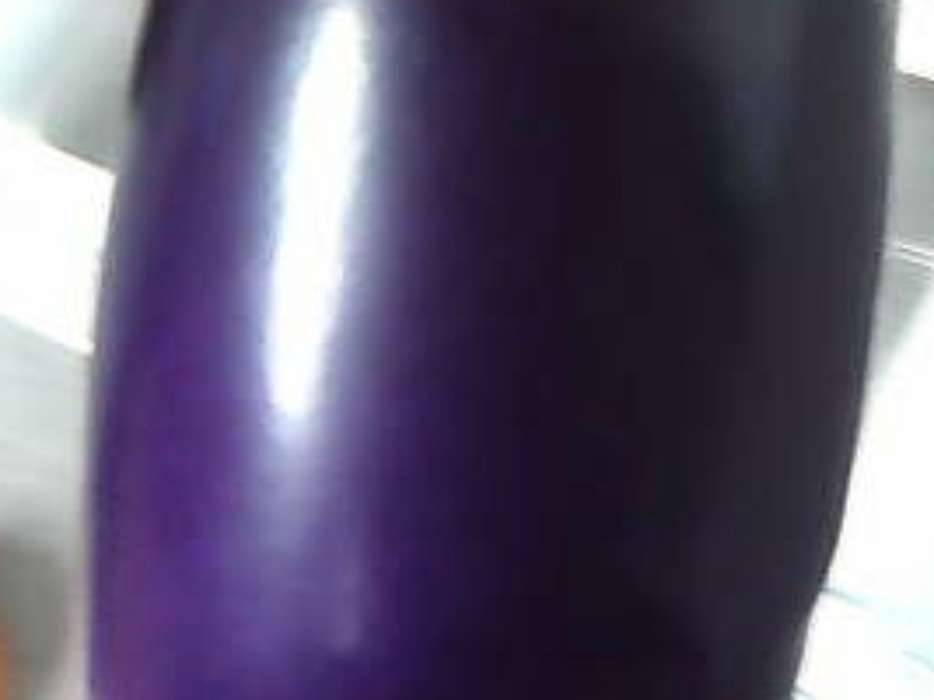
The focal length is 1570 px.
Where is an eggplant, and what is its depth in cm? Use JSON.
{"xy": [487, 271], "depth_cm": 7.6}
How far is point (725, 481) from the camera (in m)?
0.08
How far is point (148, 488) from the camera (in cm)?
8.3
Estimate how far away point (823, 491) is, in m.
0.09
